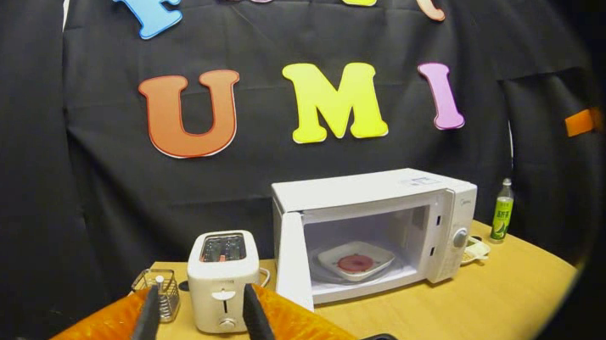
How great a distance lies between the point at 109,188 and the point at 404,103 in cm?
101.2

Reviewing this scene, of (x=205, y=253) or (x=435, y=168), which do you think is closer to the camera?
(x=205, y=253)

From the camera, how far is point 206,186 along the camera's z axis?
723 mm

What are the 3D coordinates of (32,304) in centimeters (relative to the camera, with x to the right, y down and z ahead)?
(-65.5, 42.7, 35.1)

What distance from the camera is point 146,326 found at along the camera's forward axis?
84 millimetres

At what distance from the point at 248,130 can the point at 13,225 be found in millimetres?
715

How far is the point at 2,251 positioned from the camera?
1.007 ft

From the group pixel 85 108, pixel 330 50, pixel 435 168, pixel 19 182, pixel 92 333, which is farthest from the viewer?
pixel 435 168

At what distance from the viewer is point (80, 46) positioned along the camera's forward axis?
1.886 feet

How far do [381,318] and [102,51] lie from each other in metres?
1.084

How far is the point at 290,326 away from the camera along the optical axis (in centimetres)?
9.8

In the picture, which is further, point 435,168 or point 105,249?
point 435,168

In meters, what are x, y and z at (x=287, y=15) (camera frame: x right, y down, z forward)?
(-0.006, -0.573, 0.770)

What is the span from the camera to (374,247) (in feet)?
1.969

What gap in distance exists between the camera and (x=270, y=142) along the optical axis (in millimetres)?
772

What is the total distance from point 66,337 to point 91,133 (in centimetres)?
79.2

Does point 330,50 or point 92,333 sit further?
point 330,50

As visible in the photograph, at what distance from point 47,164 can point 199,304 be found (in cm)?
59.6

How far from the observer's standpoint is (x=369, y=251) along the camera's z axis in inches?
23.11

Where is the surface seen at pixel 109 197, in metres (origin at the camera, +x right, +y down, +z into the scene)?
(-0.560, 0.097, 0.642)

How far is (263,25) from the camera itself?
2.465 feet

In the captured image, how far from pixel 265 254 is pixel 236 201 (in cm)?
20.9

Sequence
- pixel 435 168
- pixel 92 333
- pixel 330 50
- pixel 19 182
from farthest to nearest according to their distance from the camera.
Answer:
pixel 435 168 → pixel 330 50 → pixel 19 182 → pixel 92 333
